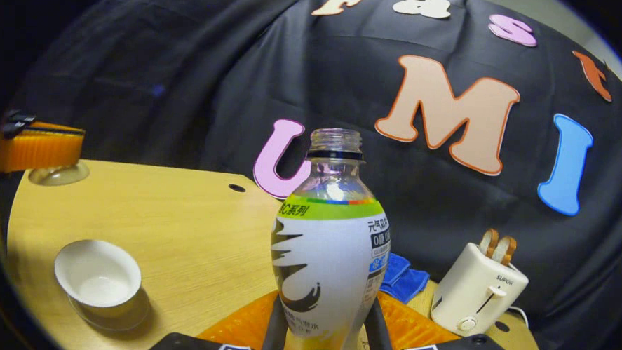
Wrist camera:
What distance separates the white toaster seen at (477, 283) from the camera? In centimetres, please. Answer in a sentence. The range from the camera to the white toaster seen at (477, 283) is 22 cm.
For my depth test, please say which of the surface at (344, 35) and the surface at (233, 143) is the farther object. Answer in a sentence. Of the surface at (344, 35) and the surface at (233, 143), the one farther from the camera is the surface at (233, 143).
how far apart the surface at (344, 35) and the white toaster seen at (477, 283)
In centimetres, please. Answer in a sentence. The surface at (344, 35) and the white toaster seen at (477, 283) are 89 cm apart.
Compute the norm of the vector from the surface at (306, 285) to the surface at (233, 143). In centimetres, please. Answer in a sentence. In the real scene, the surface at (306, 285) and the surface at (233, 143) are separated by 84 cm, point to point.
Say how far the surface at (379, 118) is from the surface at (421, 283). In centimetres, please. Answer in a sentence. The distance separating the surface at (379, 118) and the surface at (421, 283) is roughly 49 cm.
